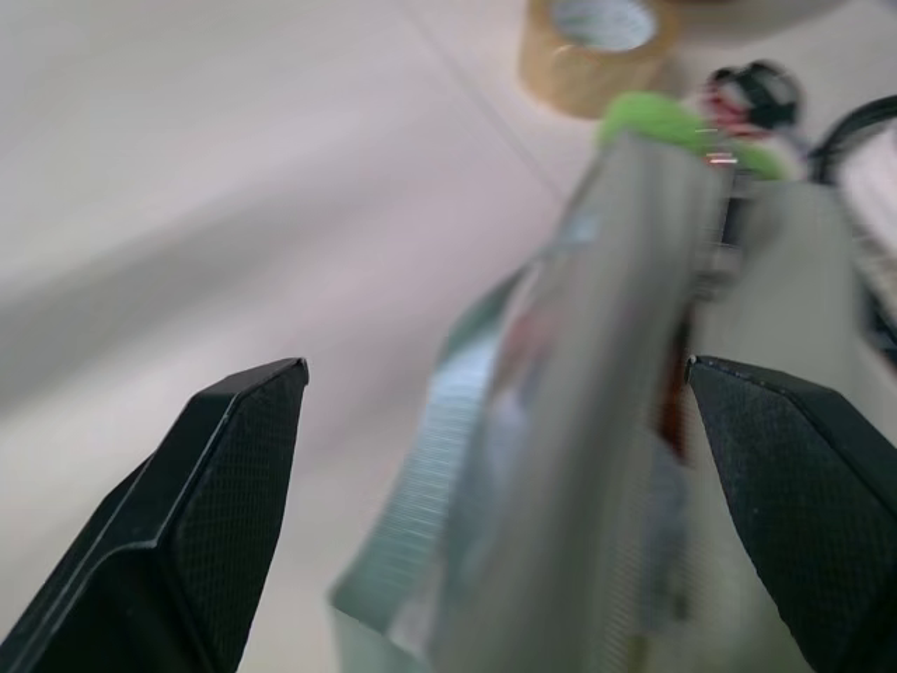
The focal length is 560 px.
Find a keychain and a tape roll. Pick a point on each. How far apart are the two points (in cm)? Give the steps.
Keychain: at (754, 98), depth ≈ 39.8 cm
Tape roll: at (596, 42), depth ≈ 39.3 cm
Difference across the image ≈ 12.2 cm
Depth difference = 39.8 - 39.3 = 0.5 cm
Straight-line distance = √(difference across the image² + depth difference²) = √(12.2² + 0.5²) = 12.2 cm
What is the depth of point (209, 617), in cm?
6.3
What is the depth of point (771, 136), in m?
0.382
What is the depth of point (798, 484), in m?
0.071
